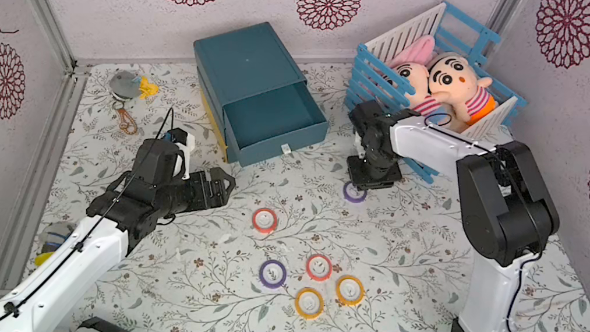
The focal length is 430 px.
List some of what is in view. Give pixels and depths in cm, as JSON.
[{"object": "teal drawer cabinet", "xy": [258, 99], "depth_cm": 86.4}]
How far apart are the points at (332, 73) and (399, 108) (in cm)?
29.2
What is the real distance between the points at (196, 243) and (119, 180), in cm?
31.7
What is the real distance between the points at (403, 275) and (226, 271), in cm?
35.2
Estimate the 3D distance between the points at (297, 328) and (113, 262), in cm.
41.6
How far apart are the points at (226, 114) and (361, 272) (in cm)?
41.7
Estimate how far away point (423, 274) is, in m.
0.865
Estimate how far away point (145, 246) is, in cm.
90.1
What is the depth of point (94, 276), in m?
0.532
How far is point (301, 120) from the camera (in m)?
0.932
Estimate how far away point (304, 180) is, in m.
0.999
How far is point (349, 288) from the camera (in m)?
0.846
